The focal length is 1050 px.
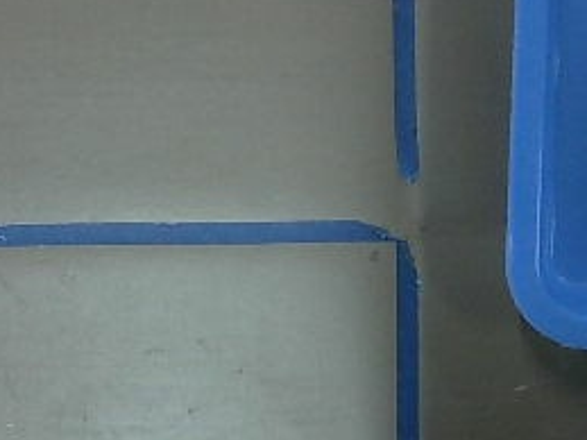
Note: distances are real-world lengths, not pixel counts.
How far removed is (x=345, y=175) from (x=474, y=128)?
64 millimetres

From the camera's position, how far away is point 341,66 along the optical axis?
482 mm

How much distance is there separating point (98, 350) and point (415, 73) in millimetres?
196

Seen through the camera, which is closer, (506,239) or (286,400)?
(506,239)

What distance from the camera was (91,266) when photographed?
0.497m

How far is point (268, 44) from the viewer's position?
0.483 metres

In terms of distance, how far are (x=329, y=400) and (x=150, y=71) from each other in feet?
0.571

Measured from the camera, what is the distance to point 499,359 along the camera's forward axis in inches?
19.17

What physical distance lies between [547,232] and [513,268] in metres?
0.036

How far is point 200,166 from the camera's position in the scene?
0.490 meters

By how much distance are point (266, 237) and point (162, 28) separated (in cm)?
10.7

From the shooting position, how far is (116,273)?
1.628 ft

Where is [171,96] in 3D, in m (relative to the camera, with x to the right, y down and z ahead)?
(-0.056, -0.057, 0.488)

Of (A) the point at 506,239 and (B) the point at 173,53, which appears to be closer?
(A) the point at 506,239

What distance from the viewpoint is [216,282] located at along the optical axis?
49.3 cm

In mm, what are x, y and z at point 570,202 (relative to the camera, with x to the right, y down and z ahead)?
(127, -8, 478)

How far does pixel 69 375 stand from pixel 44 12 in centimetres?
16.9

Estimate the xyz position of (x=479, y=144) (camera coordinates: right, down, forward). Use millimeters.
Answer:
(86, -35, 480)

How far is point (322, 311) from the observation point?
49.1cm

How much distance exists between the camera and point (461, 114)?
480mm
